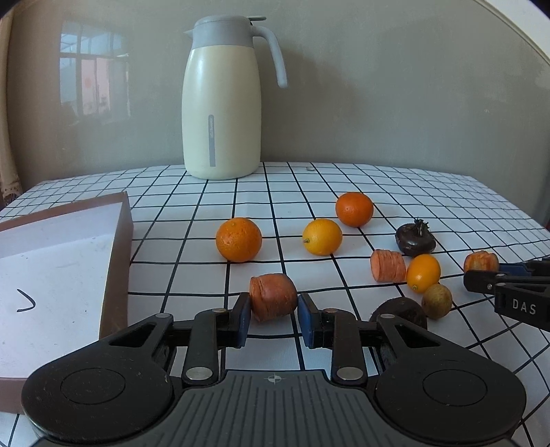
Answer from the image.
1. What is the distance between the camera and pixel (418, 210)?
About 13.3in
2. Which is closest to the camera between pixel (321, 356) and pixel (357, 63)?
Pixel (321, 356)
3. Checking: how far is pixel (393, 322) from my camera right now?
About 3.4in
